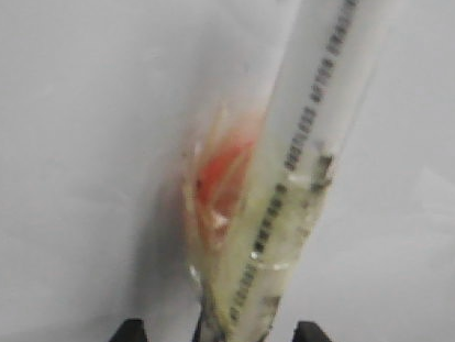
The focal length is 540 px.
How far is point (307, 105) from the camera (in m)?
0.092
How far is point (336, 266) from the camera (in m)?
0.149
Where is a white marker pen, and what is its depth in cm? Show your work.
Location: (255, 194)
Edge pixels: (194, 170), (316, 217)
Size in the image = sqrt((316 - 194)^2 + (217 - 170)^2) = 131 px
Real size ≈ 2.6 cm
Depth = focal length * real size / size in the image = 540 * 2.6 / 131 = 10.7 cm
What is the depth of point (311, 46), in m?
0.088
